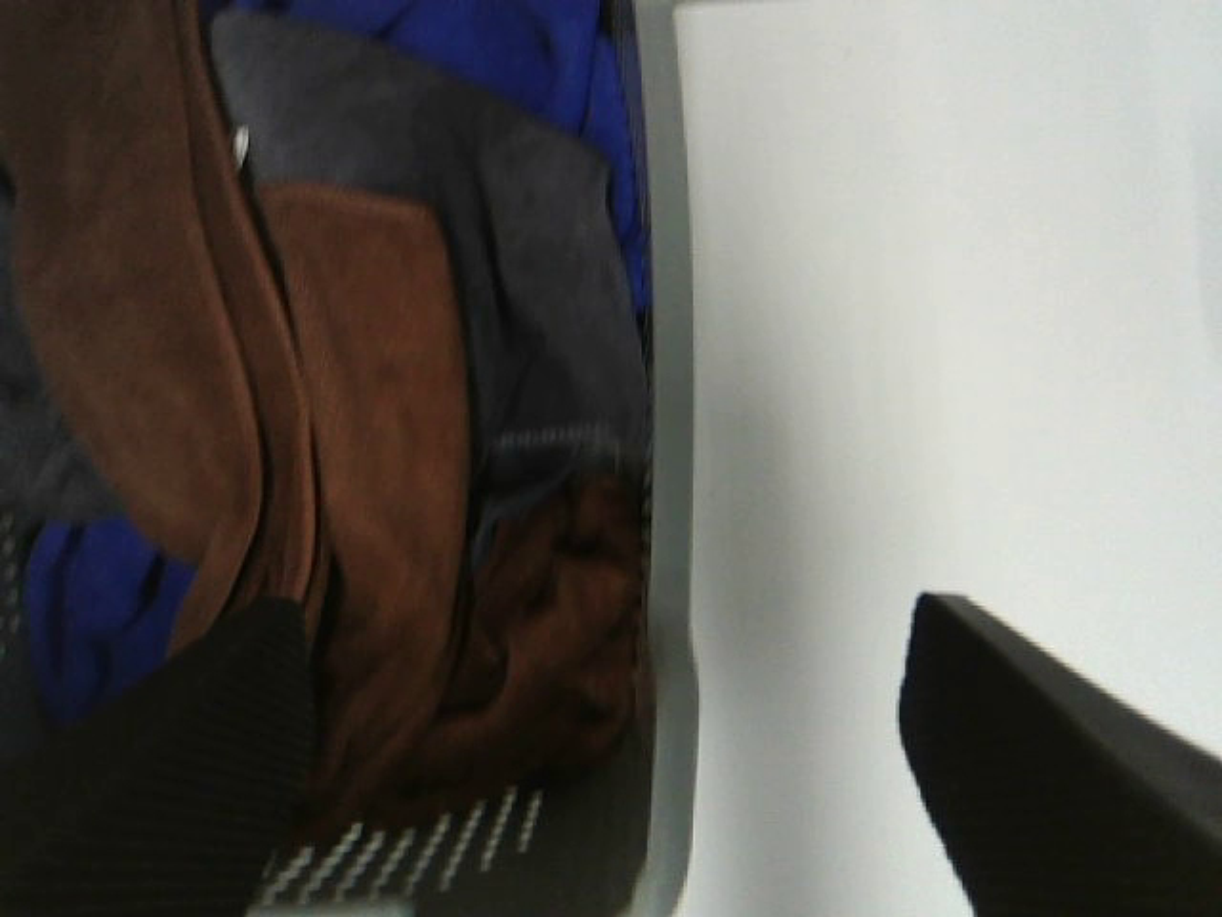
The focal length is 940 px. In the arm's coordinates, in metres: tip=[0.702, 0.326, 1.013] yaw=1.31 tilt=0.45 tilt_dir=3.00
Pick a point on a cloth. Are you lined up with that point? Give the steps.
Cloth: at (541, 52)
Going straight down, the gripper lands at: (626, 555)
Error right in the image ~ -0.037 m
Error up in the image ~ 0.198 m
Image right, in the arm's axes = (cos(yaw), sin(yaw)) = (cos(1.31), sin(1.31)) = (0.258, 0.966)
Image up, in the arm's axes = (-sin(yaw), cos(yaw)) = (-0.966, 0.258)
Move = error right * image right + error up * image up = -0.037 * (0.258, 0.966) + 0.198 * (-0.966, 0.258) = (-0.201, 0.015) m
Target = tip + move = (0.702, 0.326) + (-0.201, 0.015) = (0.501, 0.341) m
Length of the move = sqrt((-0.201)**2 + 0.015**2) = 0.202 m
Lined up (within 0.02 m)? 0.202 >= 0.02, so no
